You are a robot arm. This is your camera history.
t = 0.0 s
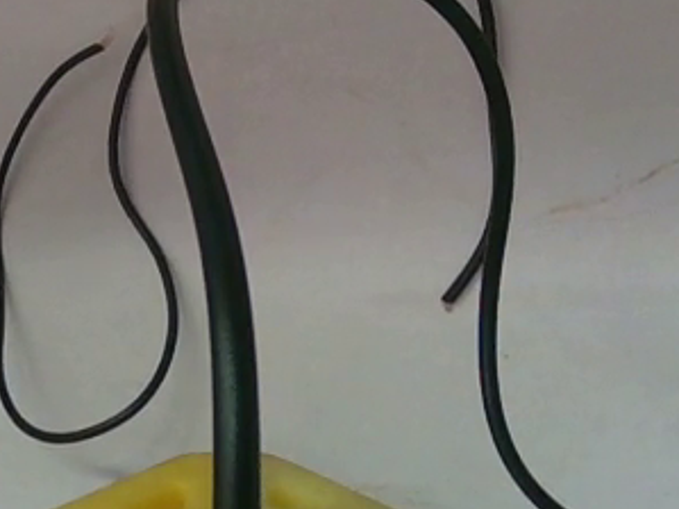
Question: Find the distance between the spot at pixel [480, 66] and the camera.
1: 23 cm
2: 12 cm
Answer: 1

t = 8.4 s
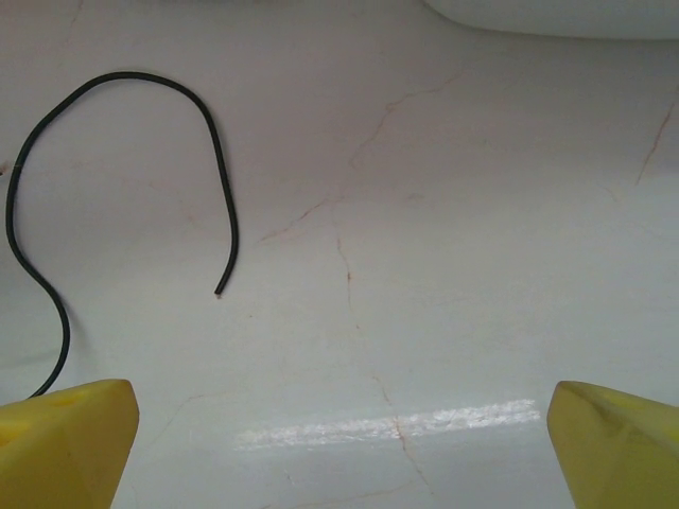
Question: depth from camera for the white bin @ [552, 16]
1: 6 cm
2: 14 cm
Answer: 2

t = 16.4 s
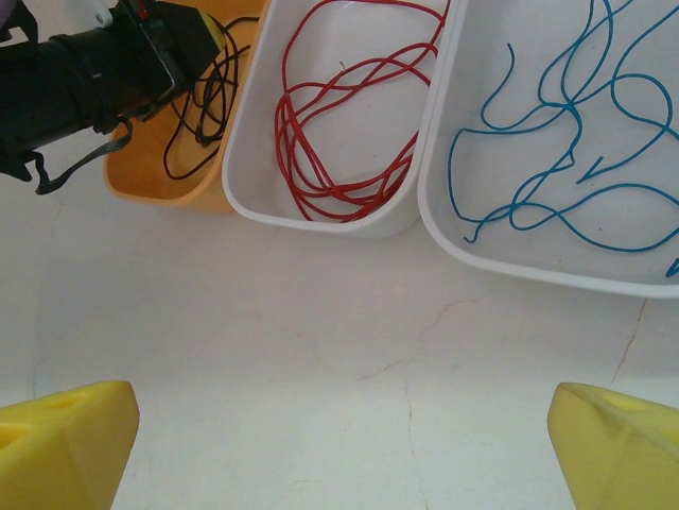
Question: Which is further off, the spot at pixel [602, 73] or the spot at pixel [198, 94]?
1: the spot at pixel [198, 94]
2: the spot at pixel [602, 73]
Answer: 1

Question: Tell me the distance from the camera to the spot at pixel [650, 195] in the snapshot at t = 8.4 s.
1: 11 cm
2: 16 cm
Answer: 2

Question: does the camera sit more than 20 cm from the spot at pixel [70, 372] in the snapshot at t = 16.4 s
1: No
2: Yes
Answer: 2

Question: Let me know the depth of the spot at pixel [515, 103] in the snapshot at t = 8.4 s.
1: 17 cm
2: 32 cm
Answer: 1

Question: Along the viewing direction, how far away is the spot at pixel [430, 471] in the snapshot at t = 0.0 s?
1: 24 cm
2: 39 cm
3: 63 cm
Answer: 1

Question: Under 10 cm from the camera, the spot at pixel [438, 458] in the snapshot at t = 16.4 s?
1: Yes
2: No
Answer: 2

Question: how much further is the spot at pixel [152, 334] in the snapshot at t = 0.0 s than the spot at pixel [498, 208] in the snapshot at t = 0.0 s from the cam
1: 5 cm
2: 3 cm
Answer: 1

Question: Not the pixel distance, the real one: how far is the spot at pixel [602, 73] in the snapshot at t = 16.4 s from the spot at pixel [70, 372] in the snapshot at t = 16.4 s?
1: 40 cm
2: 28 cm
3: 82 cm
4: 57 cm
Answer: 4

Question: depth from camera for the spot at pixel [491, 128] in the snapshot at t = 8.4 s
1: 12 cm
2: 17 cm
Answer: 2

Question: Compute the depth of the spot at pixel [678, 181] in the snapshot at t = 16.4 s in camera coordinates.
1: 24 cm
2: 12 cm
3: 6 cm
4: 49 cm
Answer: 1

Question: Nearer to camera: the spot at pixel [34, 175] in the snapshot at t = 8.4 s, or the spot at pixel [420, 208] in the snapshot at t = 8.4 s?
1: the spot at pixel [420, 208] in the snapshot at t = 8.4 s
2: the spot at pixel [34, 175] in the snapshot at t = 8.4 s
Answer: 1

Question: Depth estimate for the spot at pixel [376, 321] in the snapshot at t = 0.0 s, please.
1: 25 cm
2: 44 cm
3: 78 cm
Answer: 1

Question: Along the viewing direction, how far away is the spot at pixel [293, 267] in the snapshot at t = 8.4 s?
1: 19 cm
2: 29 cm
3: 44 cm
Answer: 1

